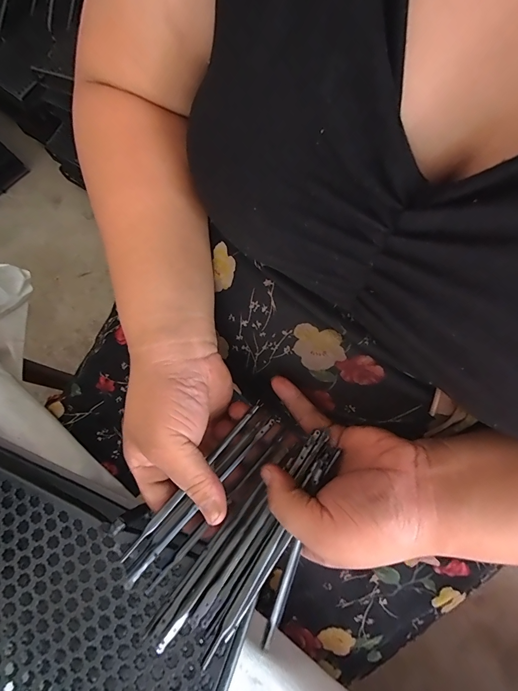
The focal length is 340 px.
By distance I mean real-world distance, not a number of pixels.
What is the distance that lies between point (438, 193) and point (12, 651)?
1.130ft

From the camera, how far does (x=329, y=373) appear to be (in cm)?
25.1

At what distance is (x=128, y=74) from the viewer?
22.9cm

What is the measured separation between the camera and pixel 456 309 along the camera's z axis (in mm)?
151

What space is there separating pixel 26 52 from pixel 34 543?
3.819 ft

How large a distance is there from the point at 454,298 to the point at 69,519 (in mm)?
262

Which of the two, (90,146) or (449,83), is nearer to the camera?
(449,83)

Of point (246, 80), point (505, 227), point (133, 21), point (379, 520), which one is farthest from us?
point (133, 21)

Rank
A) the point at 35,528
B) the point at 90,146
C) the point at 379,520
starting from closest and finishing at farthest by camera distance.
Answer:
1. the point at 379,520
2. the point at 35,528
3. the point at 90,146

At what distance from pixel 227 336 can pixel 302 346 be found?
2.67 inches

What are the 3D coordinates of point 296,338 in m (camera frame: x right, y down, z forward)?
(0.028, -0.005, 0.250)

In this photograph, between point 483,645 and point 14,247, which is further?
point 14,247

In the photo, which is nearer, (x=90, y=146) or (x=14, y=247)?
(x=90, y=146)

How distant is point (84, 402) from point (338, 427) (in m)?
0.259

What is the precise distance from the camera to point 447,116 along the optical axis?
14.3 cm

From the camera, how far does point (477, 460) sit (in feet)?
0.658

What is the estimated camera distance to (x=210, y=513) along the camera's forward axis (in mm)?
205

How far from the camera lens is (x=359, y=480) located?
0.200 m

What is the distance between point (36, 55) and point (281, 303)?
3.663 ft

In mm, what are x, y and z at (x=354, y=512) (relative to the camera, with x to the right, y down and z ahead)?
(51, 90, 183)

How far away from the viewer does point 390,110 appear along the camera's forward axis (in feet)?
0.449

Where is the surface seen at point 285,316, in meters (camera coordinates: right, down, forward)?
(0.019, -0.021, 0.247)

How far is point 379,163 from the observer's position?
0.145 metres
